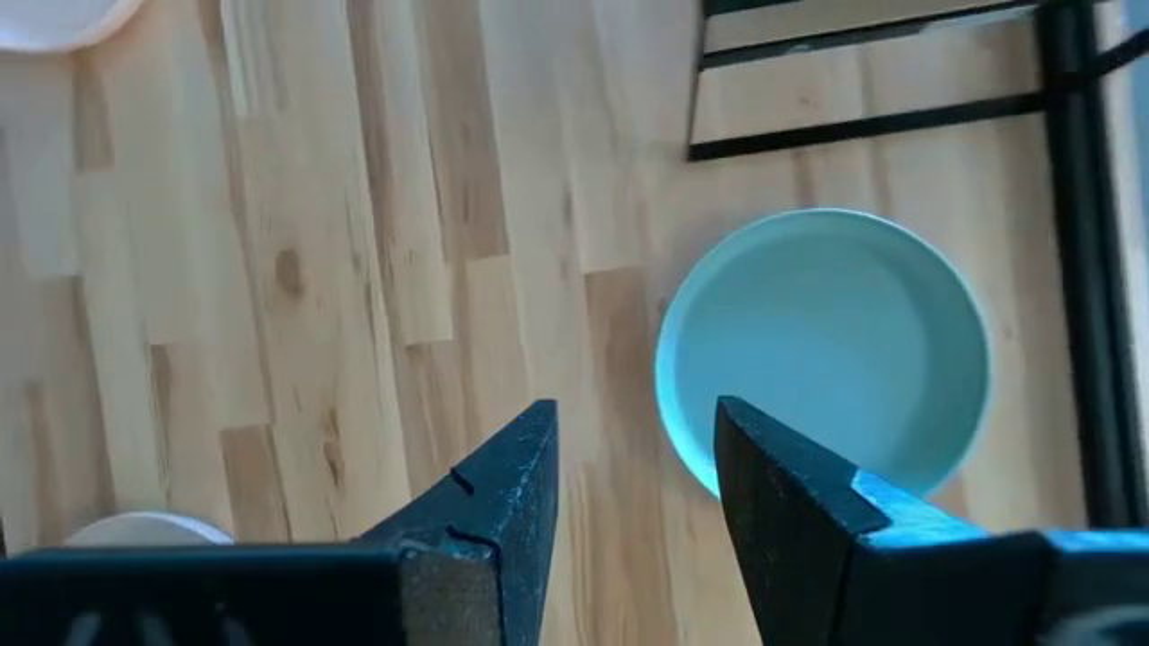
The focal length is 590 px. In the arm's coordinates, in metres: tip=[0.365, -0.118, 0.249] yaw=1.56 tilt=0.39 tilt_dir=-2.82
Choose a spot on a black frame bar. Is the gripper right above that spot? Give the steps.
Black frame bar: pixel (1074, 63)
Spot straight below the gripper: (657, 358)
Error right in the picture ~ 0.224 m
Error up in the picture ~ 0.163 m
Picture right, in the arm's axes = (cos(yaw), sin(yaw)) = (cos(1.56), sin(1.56)) = (0.011, 1.000)
Picture up, in the arm's axes = (-sin(yaw), cos(yaw)) = (-1.000, 0.011)
Move = error right * picture right + error up * picture up = 0.224 * (0.011, 1.000) + 0.163 * (-1.000, 0.011) = (-0.161, 0.226) m
Goal = tip + move = (0.365, -0.118) + (-0.161, 0.226) = (0.204, 0.108) m
Length of the move = sqrt((-0.161)**2 + 0.226**2) = 0.277 m
Lined up (within 0.02 m)? 0.277 >= 0.02, so no
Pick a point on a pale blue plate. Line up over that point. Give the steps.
Pale blue plate: pixel (823, 325)
Spot straight below the gripper: (657, 358)
Error right in the picture ~ 0.099 m
Error up in the picture ~ 0.020 m
Picture right, in the arm's axes = (cos(yaw), sin(yaw)) = (cos(1.56), sin(1.56)) = (0.011, 1.000)
Picture up, in the arm's axes = (-sin(yaw), cos(yaw)) = (-1.000, 0.011)
Move = error right * picture right + error up * picture up = 0.099 * (0.011, 1.000) + 0.020 * (-1.000, 0.011) = (-0.019, 0.099) m
Goal = tip + move = (0.365, -0.118) + (-0.019, 0.099) = (0.346, -0.019) m
Length of the move = sqrt((-0.019)**2 + 0.099**2) = 0.101 m
Lined up before moving (within 0.02 m)? 0.101 >= 0.02, so no
